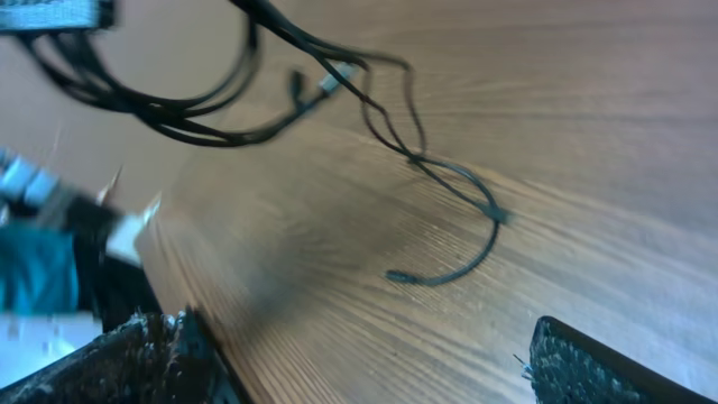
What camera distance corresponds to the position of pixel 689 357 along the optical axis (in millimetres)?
239

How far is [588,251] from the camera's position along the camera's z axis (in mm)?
303

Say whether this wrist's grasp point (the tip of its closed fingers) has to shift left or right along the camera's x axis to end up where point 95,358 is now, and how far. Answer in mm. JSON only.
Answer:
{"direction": "left", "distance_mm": 49}

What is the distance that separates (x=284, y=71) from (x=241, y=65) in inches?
6.31

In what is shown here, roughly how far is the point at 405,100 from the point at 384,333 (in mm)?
328

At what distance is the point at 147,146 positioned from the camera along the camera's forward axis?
84.3 centimetres

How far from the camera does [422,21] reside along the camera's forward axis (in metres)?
0.608

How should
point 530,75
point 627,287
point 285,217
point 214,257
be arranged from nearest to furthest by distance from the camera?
point 627,287 → point 530,75 → point 285,217 → point 214,257

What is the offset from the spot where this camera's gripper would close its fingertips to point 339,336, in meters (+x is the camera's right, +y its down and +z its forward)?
(-0.018, 0.116, 0.309)

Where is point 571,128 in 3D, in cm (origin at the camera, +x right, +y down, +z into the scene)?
(21.7, -7.3, 36.4)

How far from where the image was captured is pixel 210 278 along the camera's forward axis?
23.79 inches

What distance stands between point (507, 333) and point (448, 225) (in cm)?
12.5

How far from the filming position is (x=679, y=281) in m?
0.260

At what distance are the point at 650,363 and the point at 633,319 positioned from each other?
3.0 cm

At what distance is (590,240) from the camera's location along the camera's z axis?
30.5cm

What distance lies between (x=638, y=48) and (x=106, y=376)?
1.583ft

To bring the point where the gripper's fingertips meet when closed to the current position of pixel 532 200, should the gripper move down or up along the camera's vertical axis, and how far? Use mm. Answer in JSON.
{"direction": "up", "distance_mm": 35}

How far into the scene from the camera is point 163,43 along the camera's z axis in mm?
796

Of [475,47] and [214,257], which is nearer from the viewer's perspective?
[475,47]

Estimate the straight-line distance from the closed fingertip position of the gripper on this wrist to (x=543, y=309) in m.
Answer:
0.266

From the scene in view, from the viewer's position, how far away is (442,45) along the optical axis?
0.548 metres

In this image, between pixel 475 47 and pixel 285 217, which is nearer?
pixel 475 47

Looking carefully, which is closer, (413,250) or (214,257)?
(413,250)

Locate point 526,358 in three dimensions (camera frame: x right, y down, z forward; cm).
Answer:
(13.8, 12.7, 29.1)

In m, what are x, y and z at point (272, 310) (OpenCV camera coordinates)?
(-0.112, 0.146, 0.485)

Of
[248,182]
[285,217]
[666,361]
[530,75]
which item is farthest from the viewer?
[248,182]

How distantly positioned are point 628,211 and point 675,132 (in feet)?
0.268
